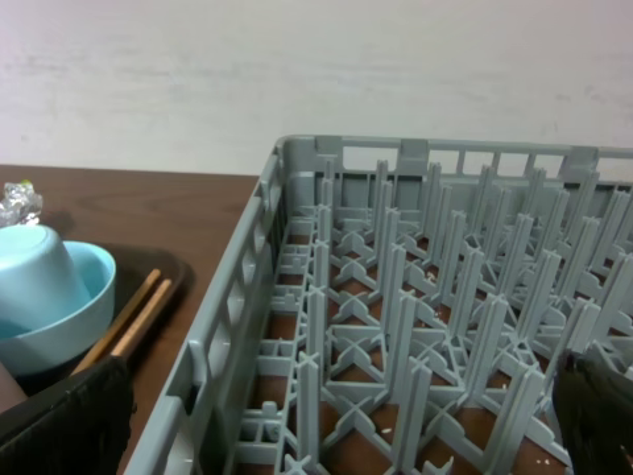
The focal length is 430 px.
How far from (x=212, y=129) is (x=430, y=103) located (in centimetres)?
29.6

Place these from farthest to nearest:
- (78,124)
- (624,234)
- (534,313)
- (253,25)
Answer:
1. (78,124)
2. (253,25)
3. (624,234)
4. (534,313)

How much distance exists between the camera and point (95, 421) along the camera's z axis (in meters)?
0.085

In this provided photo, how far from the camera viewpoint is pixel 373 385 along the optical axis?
28.0 centimetres

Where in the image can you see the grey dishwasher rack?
(443, 317)

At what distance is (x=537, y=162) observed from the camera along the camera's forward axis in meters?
0.473

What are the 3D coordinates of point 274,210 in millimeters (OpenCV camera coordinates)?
(-37, -24, 388)

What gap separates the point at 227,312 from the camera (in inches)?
9.77

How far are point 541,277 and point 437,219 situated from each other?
14.4cm

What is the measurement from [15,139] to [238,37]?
370 mm

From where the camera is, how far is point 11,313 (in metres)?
0.287

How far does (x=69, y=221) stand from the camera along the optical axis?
1.660ft

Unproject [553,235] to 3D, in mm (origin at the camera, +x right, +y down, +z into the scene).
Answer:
(228, -2, 400)

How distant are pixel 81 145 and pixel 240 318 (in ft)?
1.628

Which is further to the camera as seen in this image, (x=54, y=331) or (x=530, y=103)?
(x=530, y=103)

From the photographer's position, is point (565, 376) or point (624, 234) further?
point (624, 234)

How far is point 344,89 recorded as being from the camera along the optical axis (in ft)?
1.809

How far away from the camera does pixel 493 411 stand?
272 millimetres
